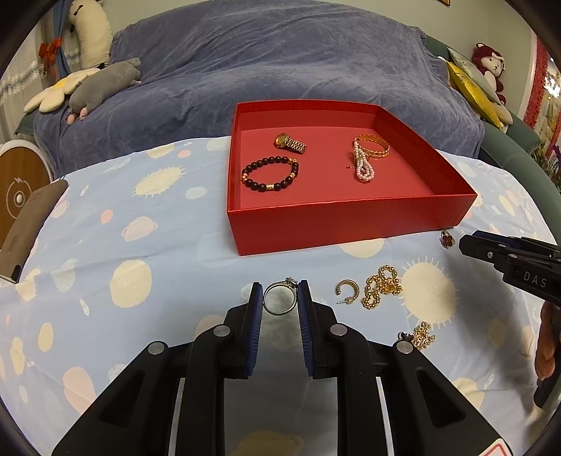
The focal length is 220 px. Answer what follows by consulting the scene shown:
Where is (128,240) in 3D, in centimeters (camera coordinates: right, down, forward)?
(-14.9, 0.5, 17.3)

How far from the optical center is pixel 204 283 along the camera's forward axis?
0.153 m

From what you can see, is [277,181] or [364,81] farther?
[364,81]

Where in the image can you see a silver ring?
(279, 298)

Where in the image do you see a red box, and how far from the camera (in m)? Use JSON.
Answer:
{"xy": [337, 218], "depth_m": 0.150}

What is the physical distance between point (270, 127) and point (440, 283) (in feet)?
1.026

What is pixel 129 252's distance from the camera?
0.540ft

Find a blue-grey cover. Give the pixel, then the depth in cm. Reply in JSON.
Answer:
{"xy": [281, 70], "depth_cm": 64.9}

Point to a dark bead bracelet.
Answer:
(270,174)

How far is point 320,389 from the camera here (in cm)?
10.9

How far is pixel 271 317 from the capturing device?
0.140m

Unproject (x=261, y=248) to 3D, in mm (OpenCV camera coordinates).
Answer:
(-15, 9, 164)

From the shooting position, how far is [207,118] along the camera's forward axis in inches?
24.26

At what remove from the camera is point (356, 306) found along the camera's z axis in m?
0.146

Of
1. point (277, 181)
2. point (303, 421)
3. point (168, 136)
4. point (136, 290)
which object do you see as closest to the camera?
point (303, 421)

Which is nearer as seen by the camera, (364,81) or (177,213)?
(177,213)

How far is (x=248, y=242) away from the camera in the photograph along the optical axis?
15.7 centimetres

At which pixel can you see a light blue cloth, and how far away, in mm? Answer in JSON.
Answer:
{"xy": [140, 246], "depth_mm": 170}

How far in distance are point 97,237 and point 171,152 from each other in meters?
0.165

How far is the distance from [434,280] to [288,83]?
2.324 feet

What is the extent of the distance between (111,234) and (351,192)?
26.1cm

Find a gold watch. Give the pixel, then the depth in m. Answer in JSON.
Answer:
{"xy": [289, 143], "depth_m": 0.265}

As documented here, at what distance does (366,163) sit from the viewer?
23.9cm
